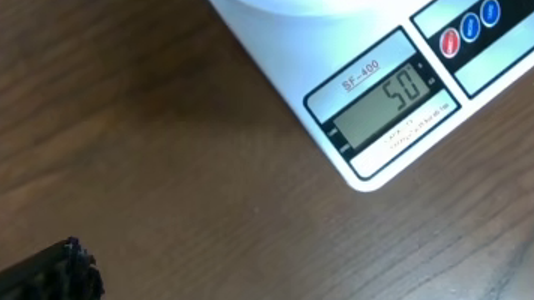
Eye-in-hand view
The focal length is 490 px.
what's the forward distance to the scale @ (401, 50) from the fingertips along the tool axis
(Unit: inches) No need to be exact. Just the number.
7
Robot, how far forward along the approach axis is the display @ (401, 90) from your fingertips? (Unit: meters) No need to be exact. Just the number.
0.17
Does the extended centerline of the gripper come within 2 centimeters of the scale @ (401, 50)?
No
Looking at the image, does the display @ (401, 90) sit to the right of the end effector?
Yes
